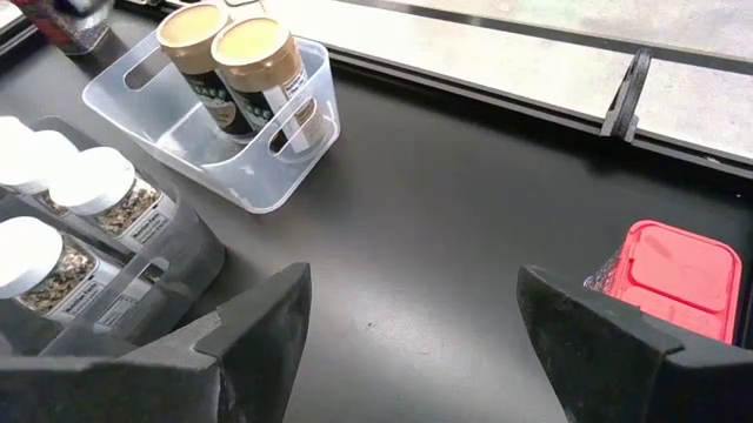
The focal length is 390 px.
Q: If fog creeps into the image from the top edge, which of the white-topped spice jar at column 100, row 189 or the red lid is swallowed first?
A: The white-topped spice jar
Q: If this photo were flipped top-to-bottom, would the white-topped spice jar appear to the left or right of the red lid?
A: Left
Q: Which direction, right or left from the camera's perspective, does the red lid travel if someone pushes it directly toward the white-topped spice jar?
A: Left
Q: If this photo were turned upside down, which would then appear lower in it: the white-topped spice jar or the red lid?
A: The white-topped spice jar
